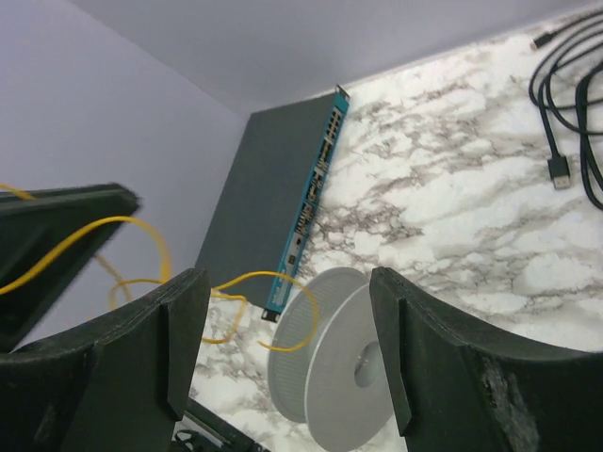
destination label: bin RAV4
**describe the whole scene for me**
two dark gripper jaws reach over a white marble-patterned surface, with a grey spool just beyond them and a thin yellow strand looping around on the left. a dark flat panel with a teal edge sits near the pale wall, and a black cable lies at the upper right. there's also a blurry black object close to the camera on the left.

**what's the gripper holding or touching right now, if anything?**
nothing clearly gripped, just a thin yellow strand by the left jaw

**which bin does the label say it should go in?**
bin RAV4

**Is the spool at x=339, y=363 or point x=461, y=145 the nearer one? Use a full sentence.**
In the comparison between the spool at x=339, y=363 and point x=461, y=145, the closer to the camera is the spool at x=339, y=363.

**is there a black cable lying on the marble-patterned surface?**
yes, at the upper right

